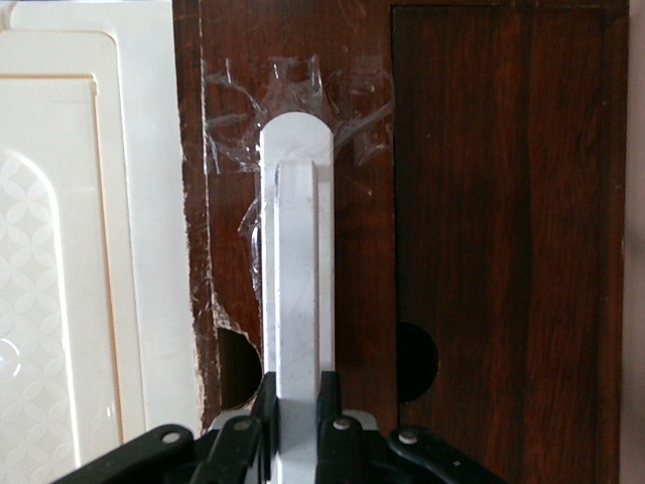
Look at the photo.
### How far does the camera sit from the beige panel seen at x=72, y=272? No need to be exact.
Maybe 19 cm.

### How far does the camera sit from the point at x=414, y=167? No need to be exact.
Maybe 18 cm.

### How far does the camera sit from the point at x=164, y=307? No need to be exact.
Maybe 19 cm.

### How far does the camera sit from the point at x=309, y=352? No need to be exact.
Maybe 13 cm.

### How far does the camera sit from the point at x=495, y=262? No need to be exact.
Maybe 19 cm.

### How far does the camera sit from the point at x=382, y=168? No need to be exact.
Maybe 17 cm.

